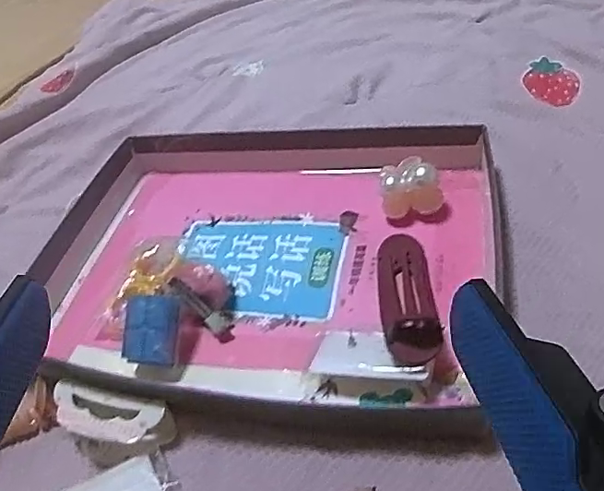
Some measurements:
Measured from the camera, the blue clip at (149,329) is 32.8 cm away.
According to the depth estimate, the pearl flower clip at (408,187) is 38.1 cm from the camera.
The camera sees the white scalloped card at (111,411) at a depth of 30.7 cm.
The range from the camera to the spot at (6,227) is 46.6 cm.
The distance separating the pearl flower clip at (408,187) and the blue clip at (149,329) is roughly 19.3 cm.
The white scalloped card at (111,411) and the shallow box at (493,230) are 25.0 cm apart.
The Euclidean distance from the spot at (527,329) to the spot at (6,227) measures 43.1 cm.
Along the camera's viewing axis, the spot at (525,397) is 9.0 cm out.
